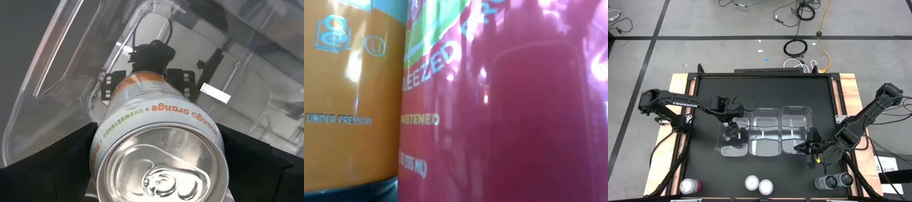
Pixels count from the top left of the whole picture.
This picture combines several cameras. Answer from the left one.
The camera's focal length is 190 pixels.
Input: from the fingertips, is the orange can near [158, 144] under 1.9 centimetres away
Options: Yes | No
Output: No
